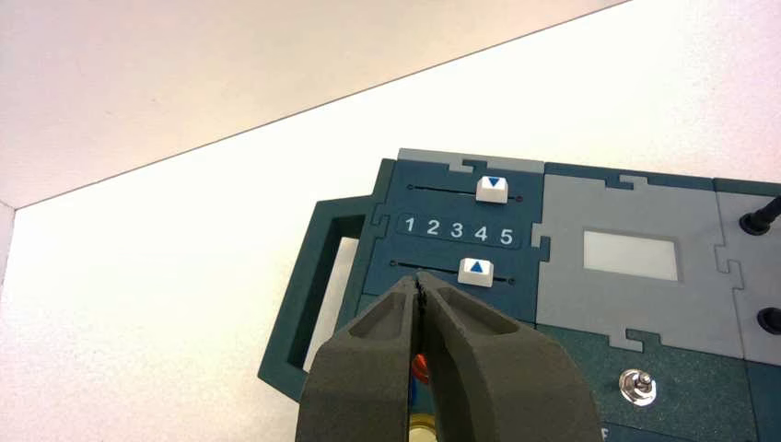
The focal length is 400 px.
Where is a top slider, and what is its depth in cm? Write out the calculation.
Location: (492, 189)
Opposite edges: (476, 188), (508, 191)
Size in pixels = √((508 - 476)² + (191 - 188)²) = 32 px
Actual size ≈ 1.9 cm
Distance = focal length · actual size / size in pixels = 400 · 1.9 / 32 = 23.8 cm
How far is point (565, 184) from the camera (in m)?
0.25
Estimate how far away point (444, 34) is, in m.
0.41
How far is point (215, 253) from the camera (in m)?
0.36
